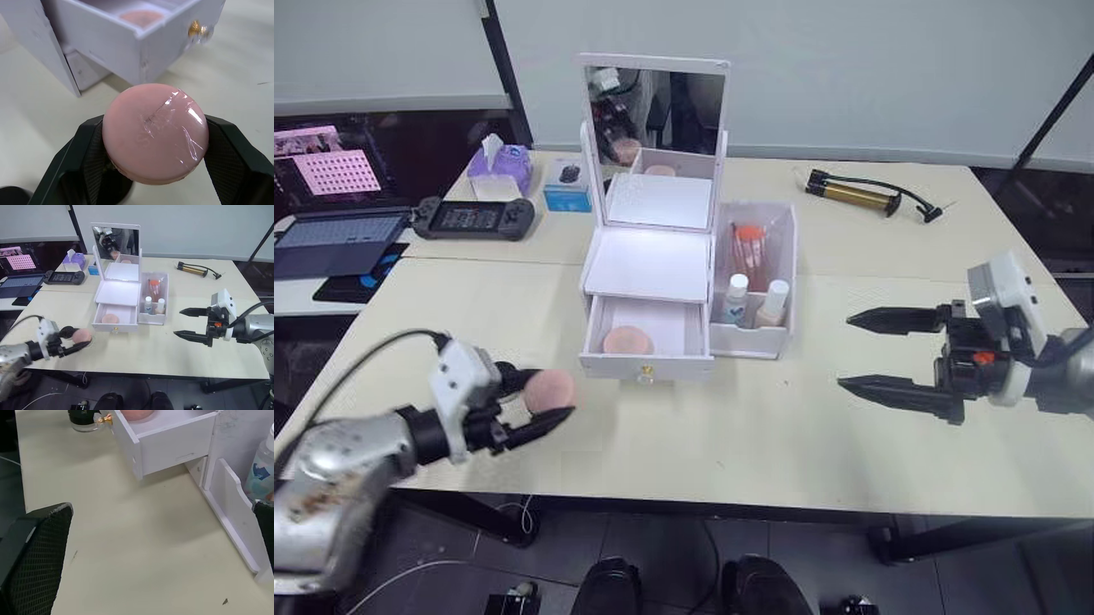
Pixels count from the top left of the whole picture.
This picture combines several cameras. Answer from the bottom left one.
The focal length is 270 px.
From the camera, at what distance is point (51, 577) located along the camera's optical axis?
8.1 cm

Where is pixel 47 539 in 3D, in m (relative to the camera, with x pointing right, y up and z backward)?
(-0.025, -0.008, -0.076)

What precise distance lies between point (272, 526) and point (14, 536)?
3.16 inches

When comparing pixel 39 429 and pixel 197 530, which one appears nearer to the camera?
pixel 197 530

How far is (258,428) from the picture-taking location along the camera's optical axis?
253 mm

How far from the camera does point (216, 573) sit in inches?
10.50

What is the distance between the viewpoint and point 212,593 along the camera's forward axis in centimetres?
25.5

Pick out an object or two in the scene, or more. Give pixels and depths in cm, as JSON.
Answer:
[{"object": "black compact", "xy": [82, 413], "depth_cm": 38.3}]

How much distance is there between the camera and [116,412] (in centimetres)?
24.1

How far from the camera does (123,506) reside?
0.317m

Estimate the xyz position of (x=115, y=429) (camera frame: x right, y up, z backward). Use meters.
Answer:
(-0.023, 0.086, -0.273)

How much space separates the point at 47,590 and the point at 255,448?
262 mm

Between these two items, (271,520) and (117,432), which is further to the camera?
(117,432)

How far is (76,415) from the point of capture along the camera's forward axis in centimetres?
38.3

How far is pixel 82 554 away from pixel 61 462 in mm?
146

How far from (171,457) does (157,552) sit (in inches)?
3.90

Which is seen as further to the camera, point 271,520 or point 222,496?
point 222,496

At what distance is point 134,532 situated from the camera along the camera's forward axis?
0.970ft
